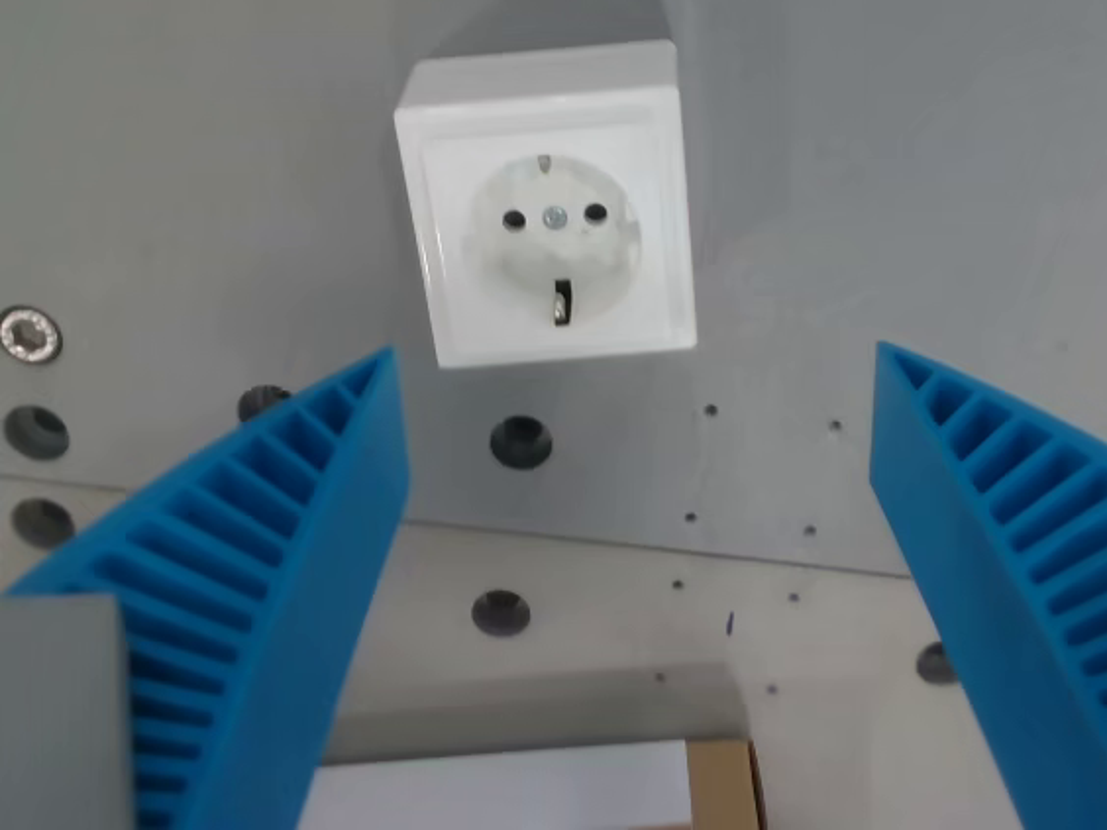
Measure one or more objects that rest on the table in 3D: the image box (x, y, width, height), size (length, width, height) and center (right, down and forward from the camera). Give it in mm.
1. white power socket: [395, 41, 302, 326], [62, 60, 50], [1, -52, 279] mm

